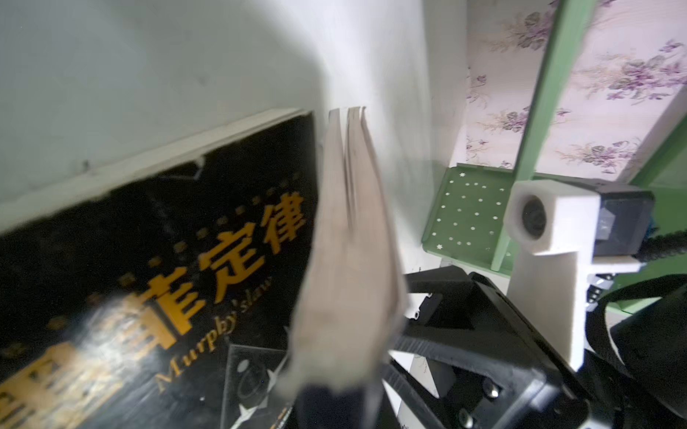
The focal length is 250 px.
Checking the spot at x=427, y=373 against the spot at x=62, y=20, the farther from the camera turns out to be the spot at x=427, y=373.
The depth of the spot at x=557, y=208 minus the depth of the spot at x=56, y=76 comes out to four centimetres.
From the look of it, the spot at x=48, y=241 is six centimetres from the camera.
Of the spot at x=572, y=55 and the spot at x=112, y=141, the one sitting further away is the spot at x=572, y=55.
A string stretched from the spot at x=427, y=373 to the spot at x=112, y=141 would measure twenty-one centimetres.
